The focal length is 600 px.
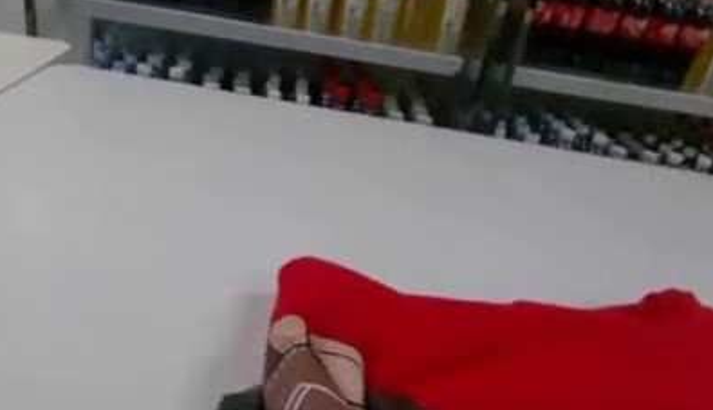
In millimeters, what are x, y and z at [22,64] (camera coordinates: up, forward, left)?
(133, 539, 314)

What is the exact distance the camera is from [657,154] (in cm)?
158.3

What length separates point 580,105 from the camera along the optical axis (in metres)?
1.75

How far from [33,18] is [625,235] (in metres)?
1.18

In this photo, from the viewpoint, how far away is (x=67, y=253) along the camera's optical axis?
0.29 meters

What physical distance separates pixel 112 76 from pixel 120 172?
0.21 meters

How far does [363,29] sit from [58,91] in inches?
37.53

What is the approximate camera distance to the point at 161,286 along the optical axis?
0.944ft

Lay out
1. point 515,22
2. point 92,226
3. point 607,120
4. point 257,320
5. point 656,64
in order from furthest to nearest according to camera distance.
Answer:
point 607,120, point 656,64, point 515,22, point 92,226, point 257,320

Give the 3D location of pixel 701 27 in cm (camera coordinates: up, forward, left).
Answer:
(38.2, 145.2, -75.0)

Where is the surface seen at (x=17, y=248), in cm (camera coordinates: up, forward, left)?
(-2.2, 28.8, 17.5)

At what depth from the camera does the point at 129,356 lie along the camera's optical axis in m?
0.24

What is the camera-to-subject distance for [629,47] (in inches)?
57.48

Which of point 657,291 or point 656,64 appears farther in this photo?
point 656,64

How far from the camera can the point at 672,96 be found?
1.48 metres

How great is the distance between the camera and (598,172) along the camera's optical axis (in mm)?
587

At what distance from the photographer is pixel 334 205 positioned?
1.350ft

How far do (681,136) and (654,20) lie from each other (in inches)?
16.58

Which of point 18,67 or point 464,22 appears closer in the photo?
point 18,67

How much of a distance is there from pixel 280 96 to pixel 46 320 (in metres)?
1.22

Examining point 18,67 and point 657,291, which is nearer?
point 657,291

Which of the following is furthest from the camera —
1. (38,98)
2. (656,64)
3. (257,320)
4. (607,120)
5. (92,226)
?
(607,120)

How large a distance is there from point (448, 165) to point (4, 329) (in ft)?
1.24
